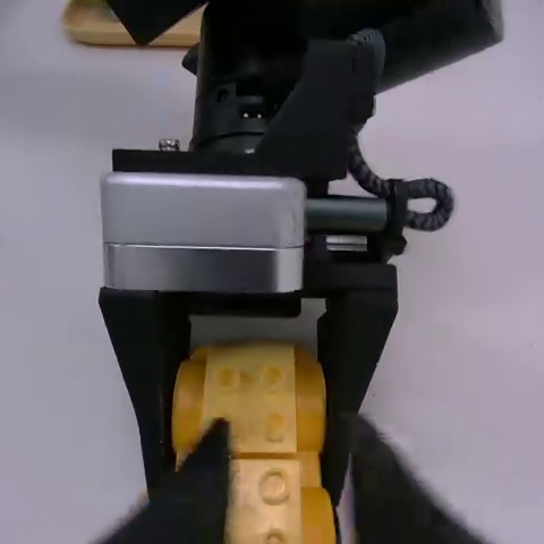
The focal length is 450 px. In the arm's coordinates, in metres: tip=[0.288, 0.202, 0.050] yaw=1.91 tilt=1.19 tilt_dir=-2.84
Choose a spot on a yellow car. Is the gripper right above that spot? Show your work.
Yellow car: at (251, 398)
Spot straight below the gripper: (276, 504)
Error right in the picture ≈ -0.010 m
Error up in the picture ≈ 0.033 m
Picture right, in the arm's axes = (cos(yaw), sin(yaw)) = (cos(1.91), sin(1.91)) = (-0.333, 0.943)
Picture up, in the arm's axes = (-sin(yaw), cos(yaw)) = (-0.943, -0.333)
Move = error right × picture right + error up × picture up = -0.010 × (-0.333, 0.943) + 0.033 × (-0.943, -0.333) = (-0.028, -0.020) m
Target = tip + move = (0.288, 0.202) + (-0.028, -0.020) = (0.260, 0.182) m
Distance to move = √((-0.028)² + (-0.020)²) = 0.034 m
Lined up (within 0.02 m)? 0.034 ≥ 0.02, so no
